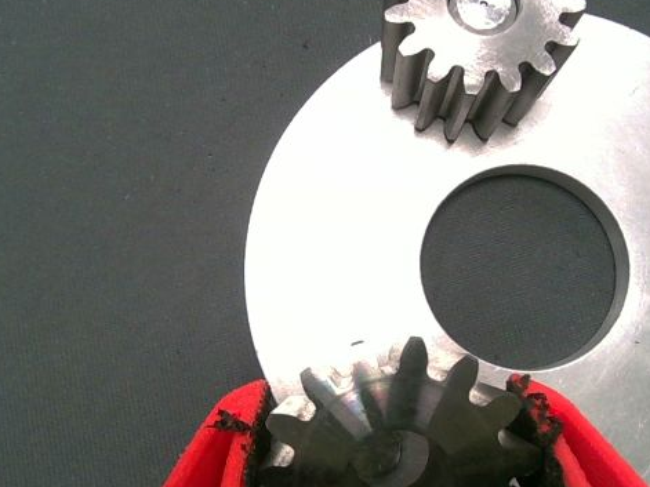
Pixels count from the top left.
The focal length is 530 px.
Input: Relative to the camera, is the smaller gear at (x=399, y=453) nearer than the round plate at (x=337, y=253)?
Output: yes
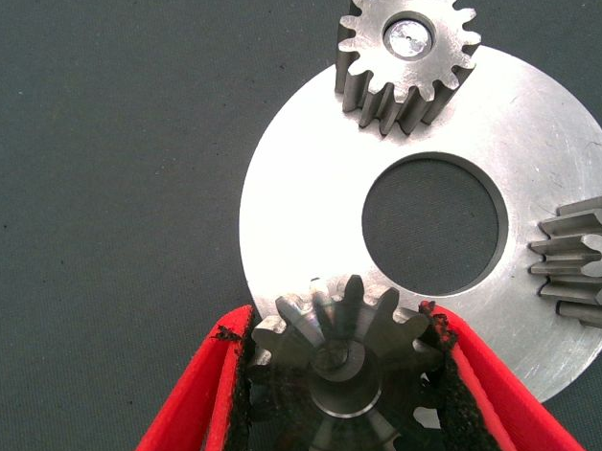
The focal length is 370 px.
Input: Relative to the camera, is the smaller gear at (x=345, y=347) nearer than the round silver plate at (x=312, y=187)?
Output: yes
